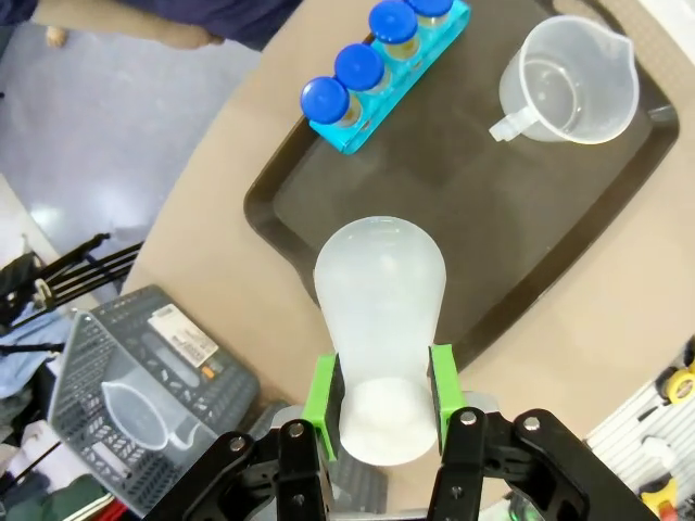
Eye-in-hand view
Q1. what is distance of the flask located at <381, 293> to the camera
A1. 184mm

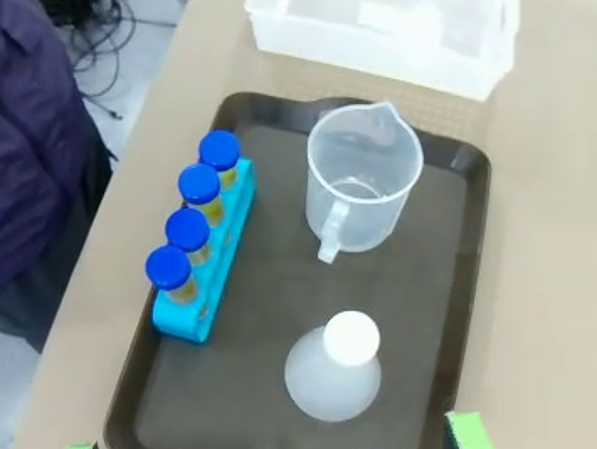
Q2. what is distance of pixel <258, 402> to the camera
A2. 523mm

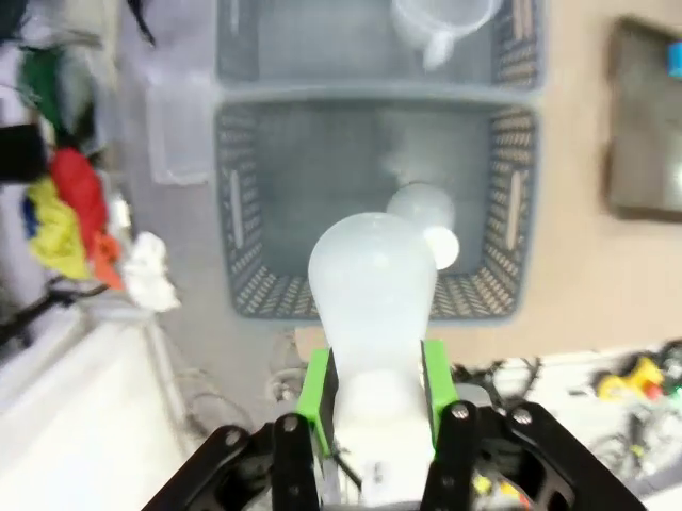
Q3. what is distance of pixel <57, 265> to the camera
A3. 1217mm

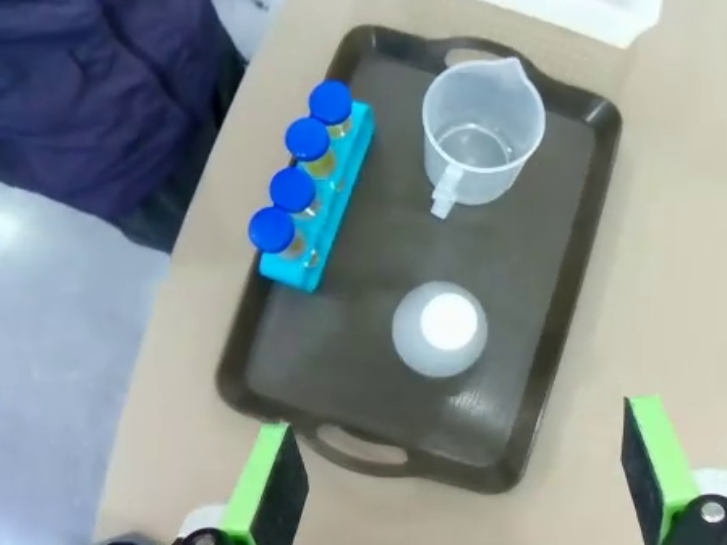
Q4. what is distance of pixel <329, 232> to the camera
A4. 526mm

